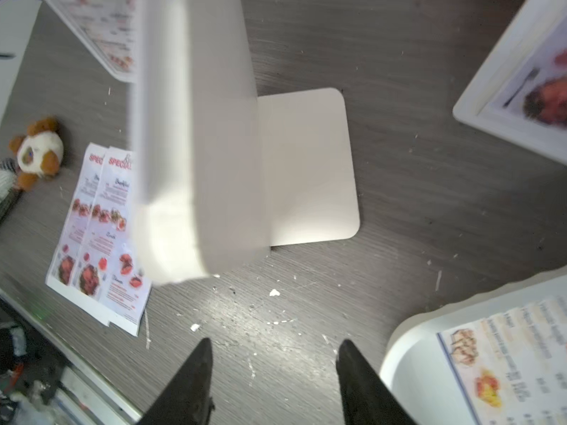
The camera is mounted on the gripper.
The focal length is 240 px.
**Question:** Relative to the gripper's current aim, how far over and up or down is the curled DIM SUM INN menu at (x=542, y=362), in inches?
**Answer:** 7.7 in to the right; 3.3 in down

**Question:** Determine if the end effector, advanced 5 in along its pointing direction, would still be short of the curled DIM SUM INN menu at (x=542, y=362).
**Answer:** no

